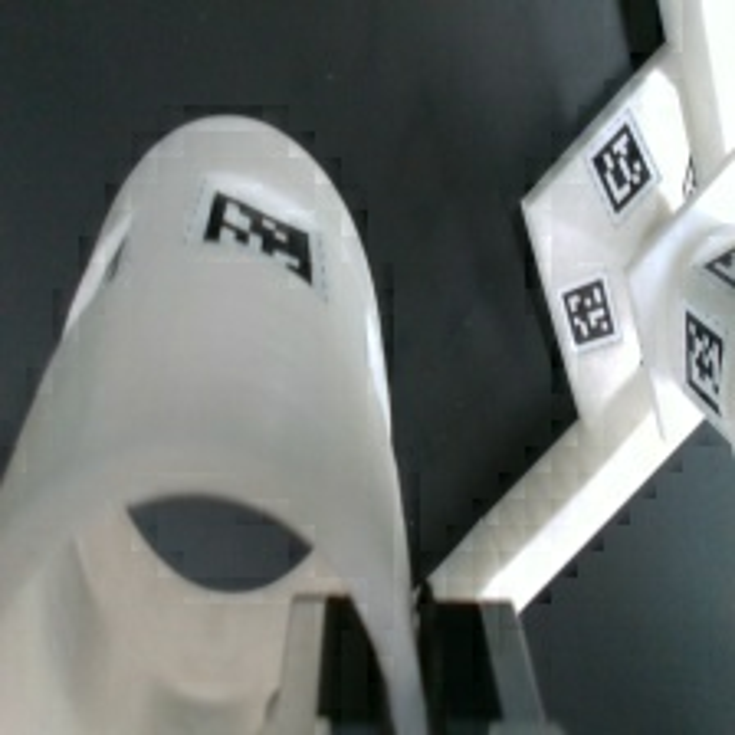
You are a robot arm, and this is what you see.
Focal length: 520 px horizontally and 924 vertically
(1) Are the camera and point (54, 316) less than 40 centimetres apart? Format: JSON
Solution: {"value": true}
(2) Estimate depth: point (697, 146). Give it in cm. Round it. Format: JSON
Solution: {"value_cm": 27}
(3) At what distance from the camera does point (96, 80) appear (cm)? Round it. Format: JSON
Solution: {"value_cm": 23}
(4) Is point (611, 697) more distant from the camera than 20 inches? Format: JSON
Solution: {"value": false}
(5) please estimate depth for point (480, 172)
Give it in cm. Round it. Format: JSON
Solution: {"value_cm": 27}
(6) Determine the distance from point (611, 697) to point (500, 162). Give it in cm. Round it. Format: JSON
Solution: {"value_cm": 23}
